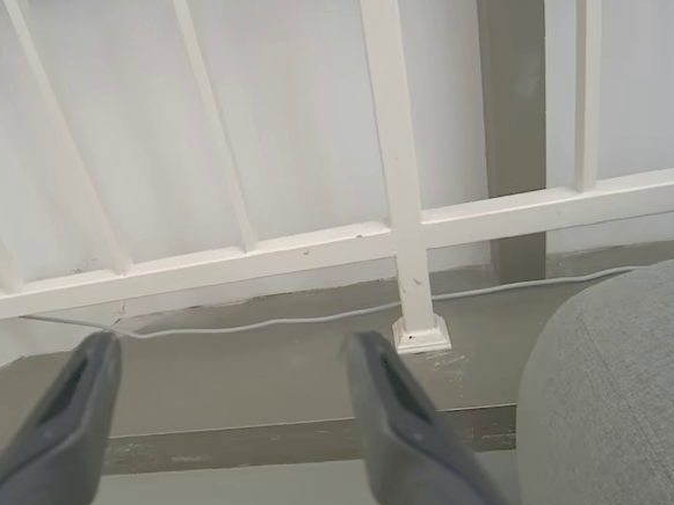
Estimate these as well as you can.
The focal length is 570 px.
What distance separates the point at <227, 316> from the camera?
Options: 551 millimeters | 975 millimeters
975 millimeters
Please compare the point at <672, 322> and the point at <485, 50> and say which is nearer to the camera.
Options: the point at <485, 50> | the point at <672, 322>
the point at <672, 322>
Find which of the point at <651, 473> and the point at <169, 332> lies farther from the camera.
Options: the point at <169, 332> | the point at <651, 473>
the point at <169, 332>
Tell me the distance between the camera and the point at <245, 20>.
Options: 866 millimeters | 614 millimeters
866 millimeters
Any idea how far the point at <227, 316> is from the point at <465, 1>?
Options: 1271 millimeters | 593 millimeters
593 millimeters
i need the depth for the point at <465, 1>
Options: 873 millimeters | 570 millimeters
873 millimeters
